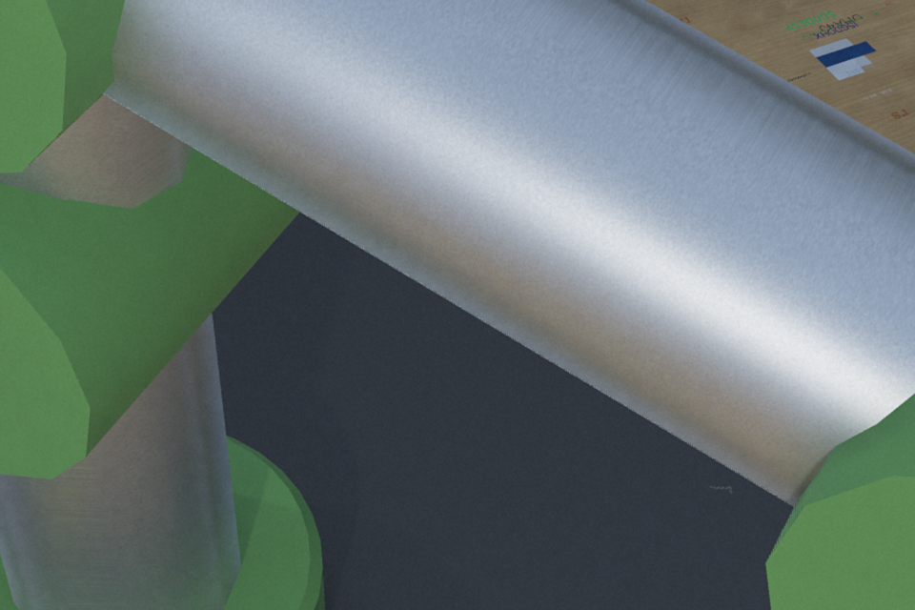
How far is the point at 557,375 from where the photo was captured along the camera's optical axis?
70.8cm

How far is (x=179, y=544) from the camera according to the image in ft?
1.791

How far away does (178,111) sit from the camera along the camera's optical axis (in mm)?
373

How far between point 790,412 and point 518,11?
9.3 cm

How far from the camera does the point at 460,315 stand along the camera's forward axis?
2.390 ft

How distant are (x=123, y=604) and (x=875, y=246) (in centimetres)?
29.5

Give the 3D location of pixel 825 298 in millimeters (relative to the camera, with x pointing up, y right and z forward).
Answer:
(1, 69, 341)

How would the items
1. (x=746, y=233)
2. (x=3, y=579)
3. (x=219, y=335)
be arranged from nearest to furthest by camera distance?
1. (x=746, y=233)
2. (x=3, y=579)
3. (x=219, y=335)

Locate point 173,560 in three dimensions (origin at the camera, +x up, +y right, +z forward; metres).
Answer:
(-0.077, -0.086, 0.548)

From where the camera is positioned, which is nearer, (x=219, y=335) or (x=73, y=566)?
(x=73, y=566)

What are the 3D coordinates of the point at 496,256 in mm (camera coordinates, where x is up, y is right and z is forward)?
(9, 8, 357)

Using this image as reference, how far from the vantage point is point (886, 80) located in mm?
1877

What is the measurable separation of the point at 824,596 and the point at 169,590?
0.261 metres

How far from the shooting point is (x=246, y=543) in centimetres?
60.7

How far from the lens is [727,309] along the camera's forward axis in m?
0.344

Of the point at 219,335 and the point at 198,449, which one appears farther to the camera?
the point at 219,335

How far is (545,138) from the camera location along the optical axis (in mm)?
347

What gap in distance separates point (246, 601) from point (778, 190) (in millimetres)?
302

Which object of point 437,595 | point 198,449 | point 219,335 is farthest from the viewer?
point 219,335

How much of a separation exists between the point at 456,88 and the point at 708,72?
0.166 feet

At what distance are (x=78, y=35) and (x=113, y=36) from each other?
1.5 centimetres

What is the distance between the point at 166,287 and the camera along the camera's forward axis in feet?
1.481
